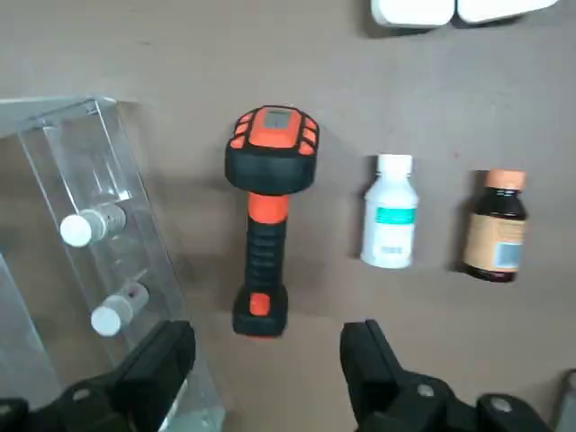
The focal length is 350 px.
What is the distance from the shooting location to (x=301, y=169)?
0.798ft

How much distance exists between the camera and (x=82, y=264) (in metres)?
0.357

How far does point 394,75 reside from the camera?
0.313m

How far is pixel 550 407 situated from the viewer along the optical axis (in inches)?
14.91

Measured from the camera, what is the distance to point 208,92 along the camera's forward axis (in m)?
0.320

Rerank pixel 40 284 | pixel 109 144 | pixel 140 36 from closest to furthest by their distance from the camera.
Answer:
pixel 140 36 < pixel 109 144 < pixel 40 284

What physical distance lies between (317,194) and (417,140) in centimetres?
10.6

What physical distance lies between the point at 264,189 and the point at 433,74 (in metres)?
0.195

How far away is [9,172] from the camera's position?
0.339 m

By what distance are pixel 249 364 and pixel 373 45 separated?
13.45 inches

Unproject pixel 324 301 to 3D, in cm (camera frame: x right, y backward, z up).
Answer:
(3.5, -36.1, -8.5)

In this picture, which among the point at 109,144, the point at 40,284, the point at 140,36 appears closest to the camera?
the point at 140,36

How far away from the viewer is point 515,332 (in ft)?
1.190

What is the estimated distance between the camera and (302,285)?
0.358 meters

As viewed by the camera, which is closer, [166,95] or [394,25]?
[394,25]

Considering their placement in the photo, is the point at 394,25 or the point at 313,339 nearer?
the point at 394,25

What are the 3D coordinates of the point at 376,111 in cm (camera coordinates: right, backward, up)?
(7.9, -32.0, 10.0)

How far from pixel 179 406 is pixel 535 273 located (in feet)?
1.322

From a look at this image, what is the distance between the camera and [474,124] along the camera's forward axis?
0.321m

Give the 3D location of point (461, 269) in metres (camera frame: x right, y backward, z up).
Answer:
(0.172, -0.351, -0.050)

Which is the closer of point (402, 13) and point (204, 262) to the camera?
point (402, 13)

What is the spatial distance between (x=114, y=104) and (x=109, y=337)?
0.796 feet

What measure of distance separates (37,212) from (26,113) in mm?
109
